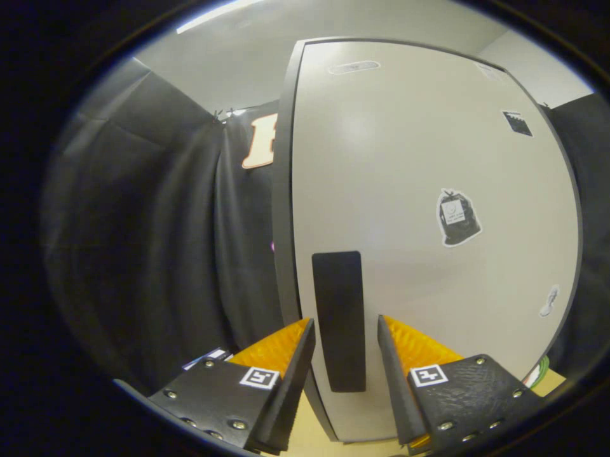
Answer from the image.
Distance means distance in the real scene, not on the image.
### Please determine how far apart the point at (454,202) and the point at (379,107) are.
117 mm

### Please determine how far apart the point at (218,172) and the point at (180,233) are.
310 mm

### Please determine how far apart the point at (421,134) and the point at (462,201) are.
73 mm

